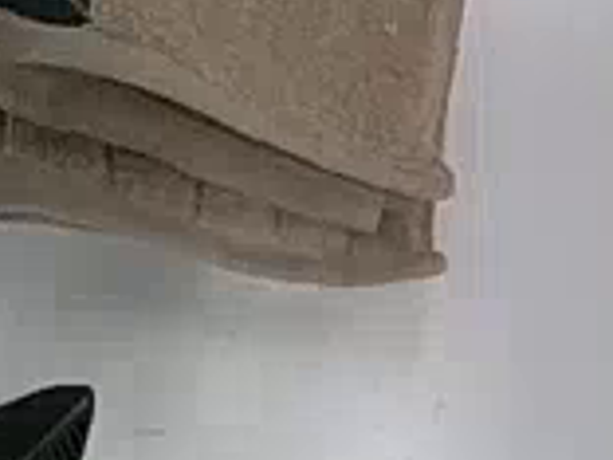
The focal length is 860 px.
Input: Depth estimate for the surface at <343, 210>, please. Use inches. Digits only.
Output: 11.3
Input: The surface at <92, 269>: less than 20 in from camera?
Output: Yes
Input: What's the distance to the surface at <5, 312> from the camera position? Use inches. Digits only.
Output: 10.2
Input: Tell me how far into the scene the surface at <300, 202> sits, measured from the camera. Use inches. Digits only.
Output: 11.0
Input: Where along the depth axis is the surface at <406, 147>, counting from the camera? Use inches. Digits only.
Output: 11.9
